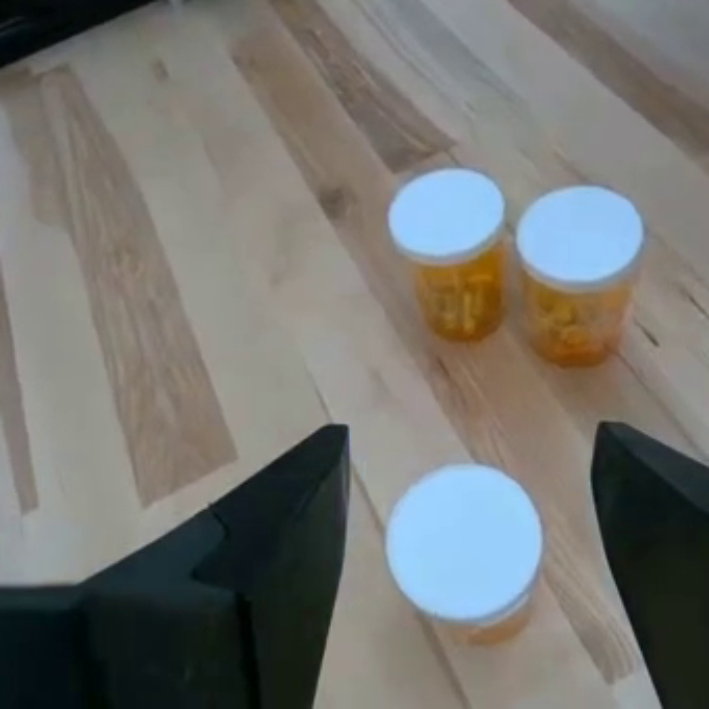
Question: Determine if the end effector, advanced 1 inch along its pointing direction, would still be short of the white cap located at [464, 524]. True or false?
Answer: true

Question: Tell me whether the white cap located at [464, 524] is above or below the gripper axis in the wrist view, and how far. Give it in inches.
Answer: down by 2.5

